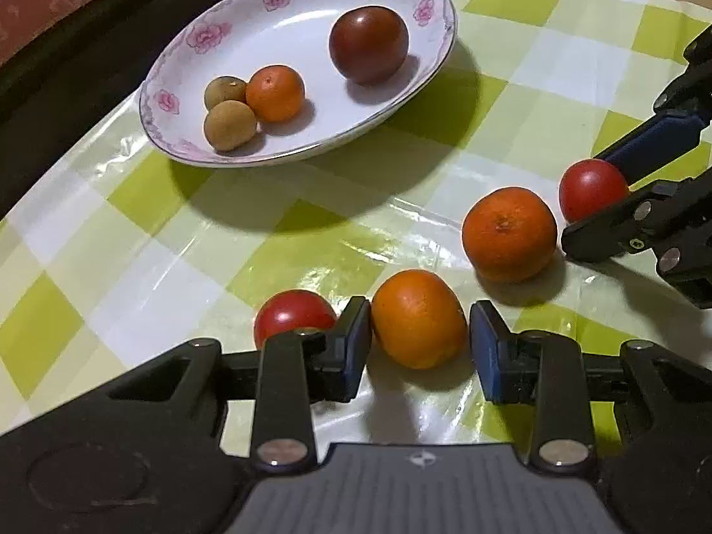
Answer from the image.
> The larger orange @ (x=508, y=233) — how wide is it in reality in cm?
3.4 cm
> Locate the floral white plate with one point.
(x=186, y=53)
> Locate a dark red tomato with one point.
(x=367, y=45)
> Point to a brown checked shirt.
Brown checked shirt not found
